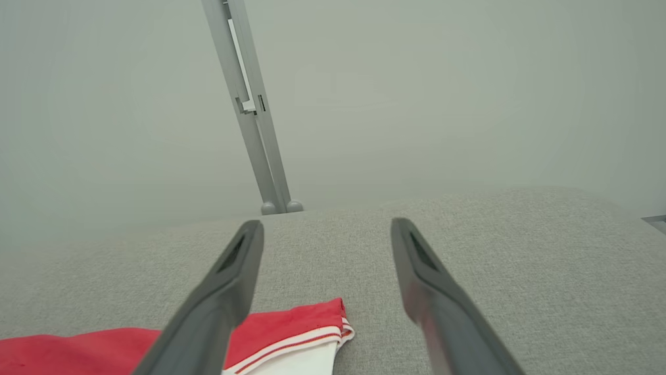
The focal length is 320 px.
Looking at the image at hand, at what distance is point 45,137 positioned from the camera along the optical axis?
77.0 centimetres

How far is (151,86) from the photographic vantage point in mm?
708

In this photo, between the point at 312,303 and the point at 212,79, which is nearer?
the point at 312,303

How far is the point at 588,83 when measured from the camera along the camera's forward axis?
662 millimetres

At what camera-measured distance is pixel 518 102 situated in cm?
68.3

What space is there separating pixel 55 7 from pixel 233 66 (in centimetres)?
39.3

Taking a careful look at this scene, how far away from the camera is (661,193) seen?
0.757 meters

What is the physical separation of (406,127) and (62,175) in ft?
2.933

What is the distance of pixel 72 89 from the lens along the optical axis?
0.716 metres

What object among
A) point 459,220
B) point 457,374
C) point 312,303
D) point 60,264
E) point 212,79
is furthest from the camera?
point 212,79

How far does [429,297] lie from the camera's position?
77 mm

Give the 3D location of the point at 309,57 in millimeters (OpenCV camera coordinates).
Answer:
(-47, -261, 661)

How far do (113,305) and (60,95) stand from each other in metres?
0.649

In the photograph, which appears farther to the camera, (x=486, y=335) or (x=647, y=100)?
(x=647, y=100)

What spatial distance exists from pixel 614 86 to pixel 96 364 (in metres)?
0.934

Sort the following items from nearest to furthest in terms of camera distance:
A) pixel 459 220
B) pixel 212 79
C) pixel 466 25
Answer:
pixel 459 220 < pixel 466 25 < pixel 212 79

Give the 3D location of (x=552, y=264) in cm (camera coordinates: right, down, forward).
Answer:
(21.6, 7.6, 32.2)

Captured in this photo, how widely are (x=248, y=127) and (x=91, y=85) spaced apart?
14.66 inches

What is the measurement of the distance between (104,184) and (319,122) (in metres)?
0.601

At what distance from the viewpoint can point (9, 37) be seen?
26.29 inches

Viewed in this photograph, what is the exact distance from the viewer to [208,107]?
2.377 ft

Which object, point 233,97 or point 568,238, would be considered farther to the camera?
point 233,97

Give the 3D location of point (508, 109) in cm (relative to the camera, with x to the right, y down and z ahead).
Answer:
(36.2, -16.0, 69.0)
